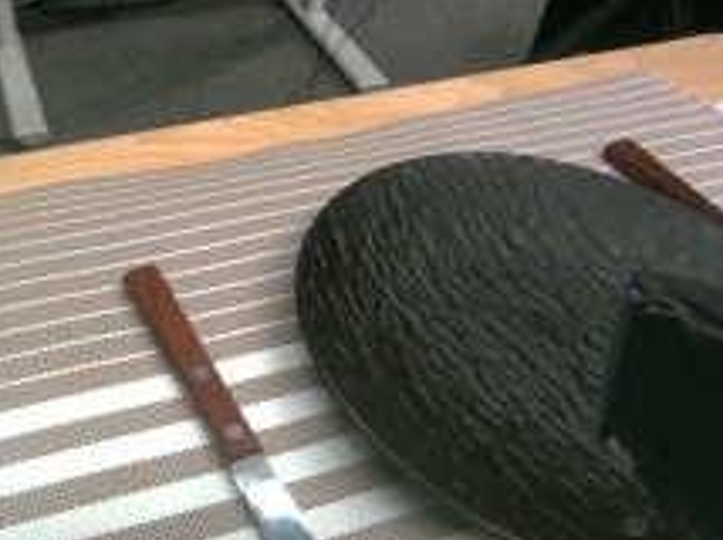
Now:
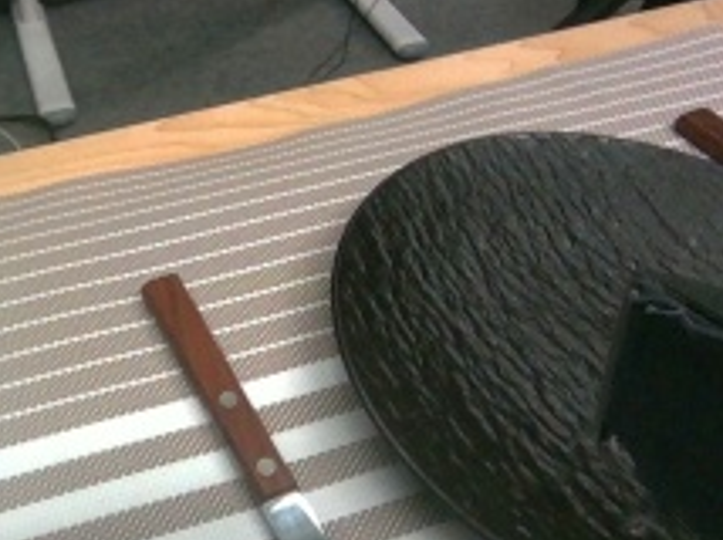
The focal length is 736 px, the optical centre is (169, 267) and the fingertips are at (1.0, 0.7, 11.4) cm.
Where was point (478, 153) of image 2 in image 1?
[429, 169]
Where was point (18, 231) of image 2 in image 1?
[8, 225]
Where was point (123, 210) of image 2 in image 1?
[105, 210]
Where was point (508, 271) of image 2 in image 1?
[453, 271]
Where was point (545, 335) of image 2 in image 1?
[484, 327]
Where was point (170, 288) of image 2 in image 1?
[150, 278]
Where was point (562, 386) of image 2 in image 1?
[497, 370]
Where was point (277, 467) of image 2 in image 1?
[244, 433]
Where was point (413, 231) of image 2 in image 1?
[370, 234]
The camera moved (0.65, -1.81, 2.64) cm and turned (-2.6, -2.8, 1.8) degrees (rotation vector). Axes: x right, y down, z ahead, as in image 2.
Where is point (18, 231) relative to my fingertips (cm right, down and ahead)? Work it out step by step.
In image 1: (8, 225)
Lens distortion: small
Without the rotation = (8, 225) rotated by (2.6, 2.8, -1.8) degrees = (43, 196)
Disparity in y = 196 - 231 = -35 px
Pixels from centre = 196 - 267 = -71 px
Depth = (focal length * move down - pixels from centre * move ahead) / disparity = (736 * (-1.81) - (-71) * 2.64) / (-35) = (-1332.16 - (-187.44)) / (-35) = -1144.72 / (-35) = 32.7 cm
Right of the camera = (x - centre x) * depth / focal length = (18 - 169) * 32.7 / 736 = -6.7 cm
Down from the camera = (y - centre y) * depth / focal length = (231 - 267) * 32.7 / 736 = -1.6 cm
Offset = (right, down, depth) - fingertips = (-6.7, -1.6, 32.7) - (1.0, 0.7, 11.4) = (-7.7, -2.3, 21.3) cm
Between the fingers? no
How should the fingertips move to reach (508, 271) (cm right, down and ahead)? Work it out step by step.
In image 1: (453, 271)
Lens distortion: small
Without the rotation = (453, 271) rotated by (2.6, 2.8, -1.8) degrees = (495, 228)
Disparity in y = 228 - 271 = -43 px
Pixels from centre = 228 - 267 = -39 px
Depth = (focal length * move down - pixels from centre * move ahead) / disparity = (736 * (-1.81) - (-39) * 2.64) / (-43) = (-1332.16 - (-102.96)) / (-43) = -1229.2 / (-43) = 28.6 cm
Right of the camera = (x - centre x) * depth / focal length = (508 - 169) * 28.6 / 736 = 13.2 cm
Down from the camera = (y - centre y) * depth / focal length = (271 - 267) * 28.6 / 736 = 0.2 cm
Offset = (right, down, depth) - fingertips = (13.2, 0.2, 28.6) - (1.0, 0.7, 11.4) = (12.2, -0.5, 17.2) cm
Between the fingers? no
